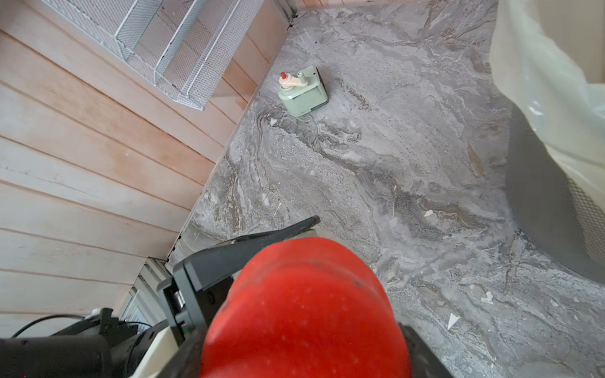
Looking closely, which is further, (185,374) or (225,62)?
(225,62)

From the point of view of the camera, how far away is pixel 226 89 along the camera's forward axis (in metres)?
0.71

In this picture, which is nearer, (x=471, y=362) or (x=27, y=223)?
(x=471, y=362)

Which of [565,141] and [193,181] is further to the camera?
[193,181]

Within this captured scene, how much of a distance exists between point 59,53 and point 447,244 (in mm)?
681

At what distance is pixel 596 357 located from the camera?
0.27m

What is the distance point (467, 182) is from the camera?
1.244ft

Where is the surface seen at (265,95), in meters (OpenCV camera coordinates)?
(-0.091, -0.216, 0.674)

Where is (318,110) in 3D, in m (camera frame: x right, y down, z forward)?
(0.033, -0.155, 0.569)

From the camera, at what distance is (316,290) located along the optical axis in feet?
0.26

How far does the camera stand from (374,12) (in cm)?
58.5

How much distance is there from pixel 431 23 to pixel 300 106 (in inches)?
11.17

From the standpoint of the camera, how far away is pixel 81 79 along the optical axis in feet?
1.63

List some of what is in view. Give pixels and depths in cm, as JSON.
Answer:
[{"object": "red lid", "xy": [302, 335], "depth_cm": 7.7}]

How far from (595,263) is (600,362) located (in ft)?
0.30

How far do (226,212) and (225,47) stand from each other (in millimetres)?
318

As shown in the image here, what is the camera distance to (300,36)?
0.69 m

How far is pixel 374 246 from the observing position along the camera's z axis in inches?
16.34
